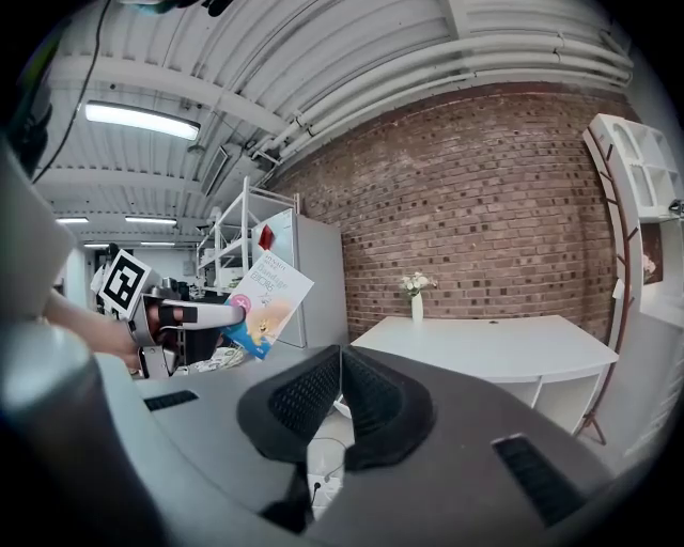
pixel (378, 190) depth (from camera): 123.2 cm
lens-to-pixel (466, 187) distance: 86.6 cm
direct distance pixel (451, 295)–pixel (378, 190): 96.3 cm
